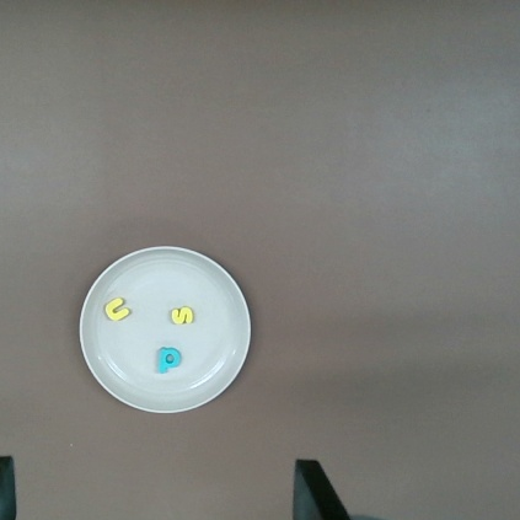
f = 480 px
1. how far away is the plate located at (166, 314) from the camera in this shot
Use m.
0.57 meters.
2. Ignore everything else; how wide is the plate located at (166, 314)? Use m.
0.20 meters.
